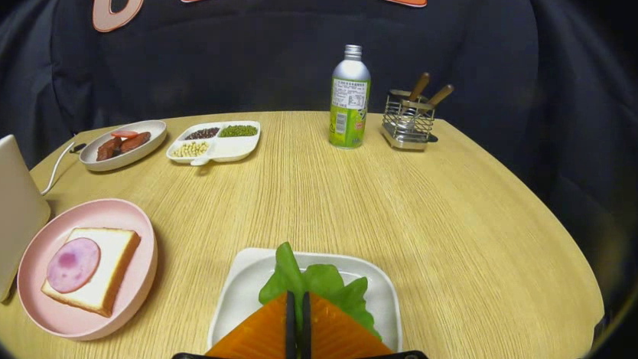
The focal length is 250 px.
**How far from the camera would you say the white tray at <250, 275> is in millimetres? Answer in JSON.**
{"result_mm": 205}

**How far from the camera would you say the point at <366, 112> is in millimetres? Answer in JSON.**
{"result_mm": 423}

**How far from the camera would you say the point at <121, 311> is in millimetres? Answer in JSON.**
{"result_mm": 119}

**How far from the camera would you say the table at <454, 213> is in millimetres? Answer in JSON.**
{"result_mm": 311}

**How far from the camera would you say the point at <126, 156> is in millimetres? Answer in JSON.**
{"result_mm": 353}

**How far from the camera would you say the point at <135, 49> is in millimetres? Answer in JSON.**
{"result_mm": 546}

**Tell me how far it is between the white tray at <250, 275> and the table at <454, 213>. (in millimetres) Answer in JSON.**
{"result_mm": 276}

